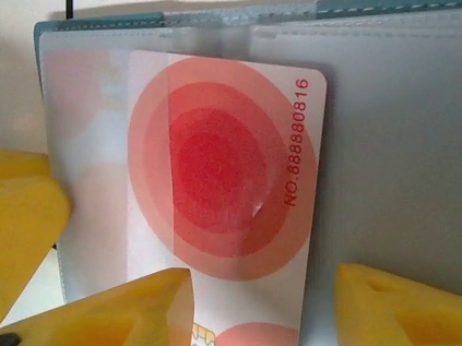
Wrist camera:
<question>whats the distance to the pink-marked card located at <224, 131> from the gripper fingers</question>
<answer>Roughly 3.5 centimeters</answer>
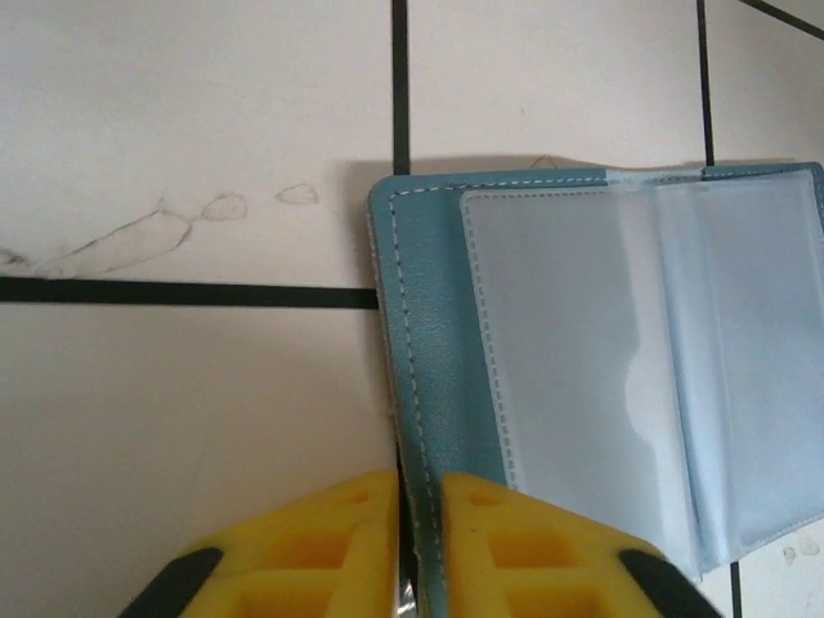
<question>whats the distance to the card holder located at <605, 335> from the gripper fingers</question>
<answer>Roughly 5.7 centimeters</answer>
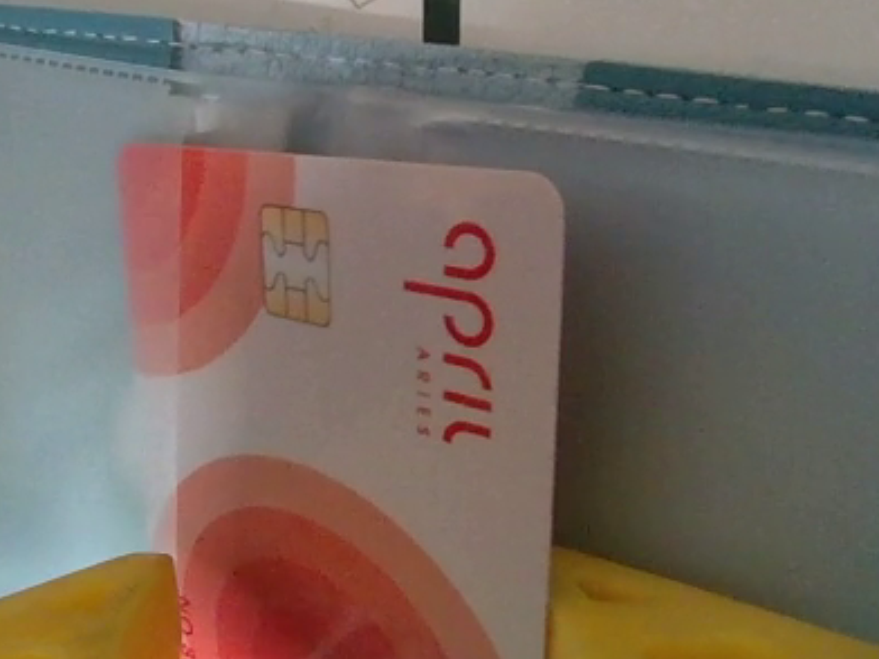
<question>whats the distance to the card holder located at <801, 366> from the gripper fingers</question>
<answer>Roughly 5.1 centimeters</answer>
